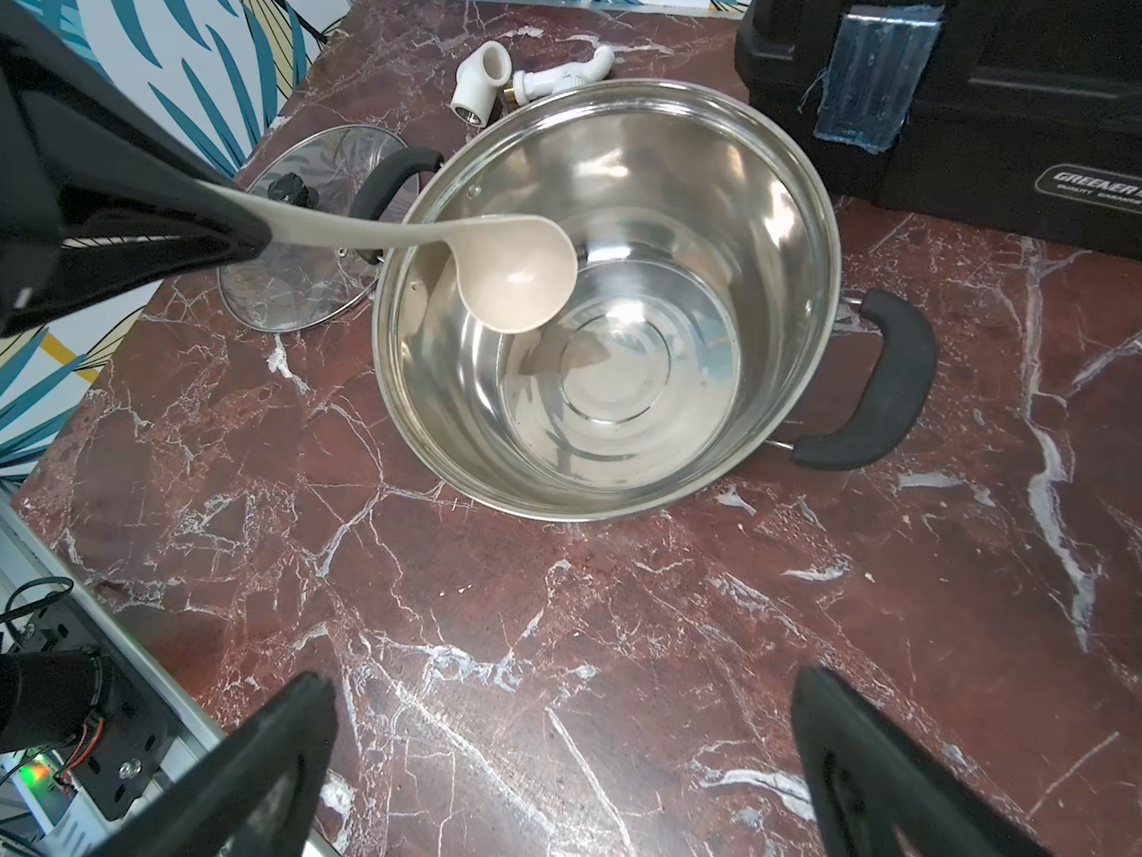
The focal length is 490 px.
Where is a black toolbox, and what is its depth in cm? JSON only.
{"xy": [1085, 132], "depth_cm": 25.1}
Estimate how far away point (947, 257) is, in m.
0.338
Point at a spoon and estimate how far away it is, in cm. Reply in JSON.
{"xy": [513, 253], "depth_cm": 34.0}
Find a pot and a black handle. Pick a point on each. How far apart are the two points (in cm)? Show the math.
Pot: pixel (581, 419), depth ≈ 37.1 cm
Black handle: pixel (881, 423), depth ≈ 20.2 cm
Gap in the image plane ≈ 11.6 cm
Depth gap = 37.1 − 20.2 = 16.9 cm
Distance = √(gap in the image plane² + depth gap²) = √(11.6² + 16.9²) = 20.5 cm
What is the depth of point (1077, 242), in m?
0.311
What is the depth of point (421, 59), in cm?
56.8
